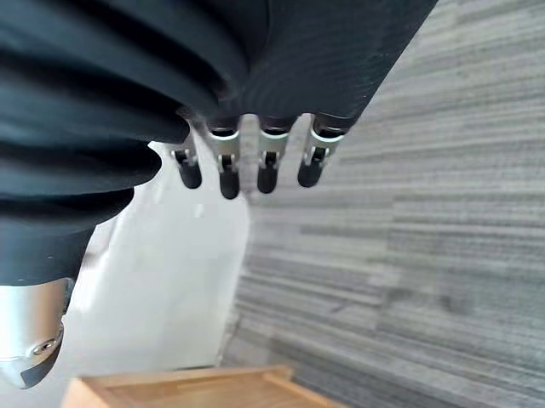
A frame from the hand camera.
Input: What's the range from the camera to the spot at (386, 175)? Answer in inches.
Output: 23.5
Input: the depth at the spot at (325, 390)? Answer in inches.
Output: 19.8
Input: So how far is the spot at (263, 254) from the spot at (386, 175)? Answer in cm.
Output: 36.4
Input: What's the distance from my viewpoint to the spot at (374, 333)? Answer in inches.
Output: 19.6
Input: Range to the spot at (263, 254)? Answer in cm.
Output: 70.6
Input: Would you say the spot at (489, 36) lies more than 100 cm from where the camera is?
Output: No
